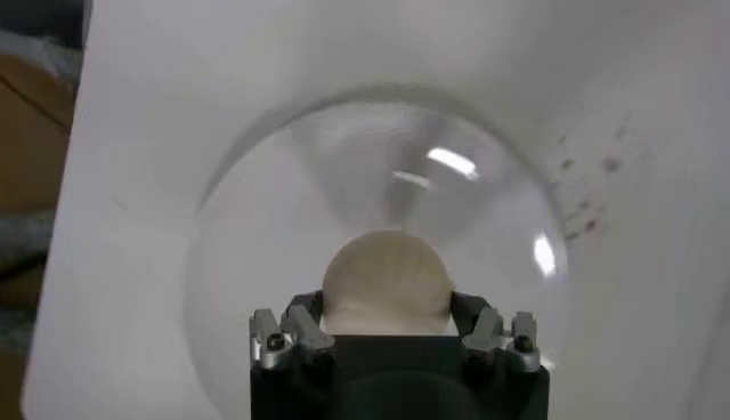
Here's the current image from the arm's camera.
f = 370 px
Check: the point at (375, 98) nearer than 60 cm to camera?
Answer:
yes
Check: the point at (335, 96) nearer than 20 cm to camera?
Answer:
no
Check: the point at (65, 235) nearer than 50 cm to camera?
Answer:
yes
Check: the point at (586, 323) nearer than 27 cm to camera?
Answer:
no
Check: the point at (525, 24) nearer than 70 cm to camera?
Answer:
yes
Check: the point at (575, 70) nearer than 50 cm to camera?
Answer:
yes
